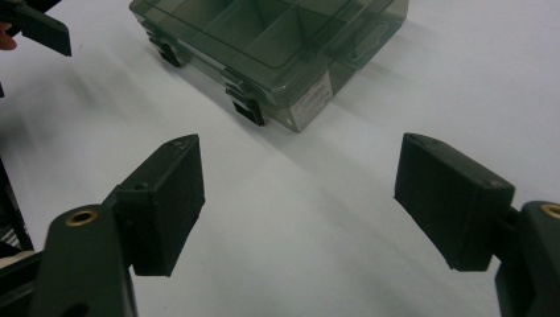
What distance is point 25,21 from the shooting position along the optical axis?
0.220 m

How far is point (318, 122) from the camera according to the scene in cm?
19.4

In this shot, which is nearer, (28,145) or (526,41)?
(526,41)

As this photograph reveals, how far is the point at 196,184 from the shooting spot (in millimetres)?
95

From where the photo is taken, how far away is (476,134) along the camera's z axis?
0.160 m

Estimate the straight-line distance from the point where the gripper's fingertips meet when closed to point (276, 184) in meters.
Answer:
0.070

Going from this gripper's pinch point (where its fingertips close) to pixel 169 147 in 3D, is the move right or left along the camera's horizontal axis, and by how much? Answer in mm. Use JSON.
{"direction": "left", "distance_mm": 44}

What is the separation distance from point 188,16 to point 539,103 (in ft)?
0.834

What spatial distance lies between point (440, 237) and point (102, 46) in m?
0.379

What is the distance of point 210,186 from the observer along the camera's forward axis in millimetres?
194

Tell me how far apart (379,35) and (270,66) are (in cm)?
6.9

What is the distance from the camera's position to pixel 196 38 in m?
0.203

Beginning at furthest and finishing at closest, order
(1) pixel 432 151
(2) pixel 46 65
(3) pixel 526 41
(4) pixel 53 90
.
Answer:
(2) pixel 46 65 → (4) pixel 53 90 → (3) pixel 526 41 → (1) pixel 432 151

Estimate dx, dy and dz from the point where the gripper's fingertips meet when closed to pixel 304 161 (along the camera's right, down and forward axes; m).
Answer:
(0.007, -0.004, 0.070)

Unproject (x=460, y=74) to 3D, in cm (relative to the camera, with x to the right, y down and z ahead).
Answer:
(11.4, -5.3, 18.1)

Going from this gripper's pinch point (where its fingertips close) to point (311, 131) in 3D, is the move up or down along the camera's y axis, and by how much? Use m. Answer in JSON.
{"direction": "up", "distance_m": 0.024}

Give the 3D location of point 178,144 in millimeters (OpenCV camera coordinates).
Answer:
(-33, -4, 93)

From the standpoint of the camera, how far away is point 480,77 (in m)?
0.176

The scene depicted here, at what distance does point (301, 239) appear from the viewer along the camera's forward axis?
0.523ft

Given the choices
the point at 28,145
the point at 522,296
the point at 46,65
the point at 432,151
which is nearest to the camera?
the point at 522,296

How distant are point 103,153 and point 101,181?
2.8 centimetres

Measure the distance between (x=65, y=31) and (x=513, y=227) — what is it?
0.296 m

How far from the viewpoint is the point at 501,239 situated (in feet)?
0.228

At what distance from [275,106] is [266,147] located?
0.108 feet

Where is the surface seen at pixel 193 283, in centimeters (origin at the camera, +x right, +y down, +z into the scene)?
(-5.0, 7.2, 16.6)

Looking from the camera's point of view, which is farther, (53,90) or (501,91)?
(53,90)

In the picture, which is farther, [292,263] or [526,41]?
[526,41]
